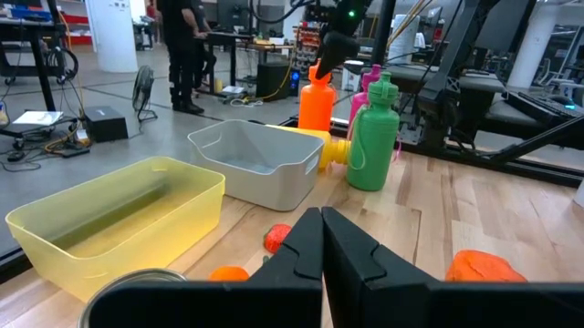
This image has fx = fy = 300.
> With the gripper at the image centre, which of its sides is less likely to bump the shallow yellow translucent plastic bin @ (112, 228), left or right?
right
> Would the shallow yellow translucent plastic bin @ (112, 228) be on the right or left hand side of a person looking over the camera's shoulder?
left
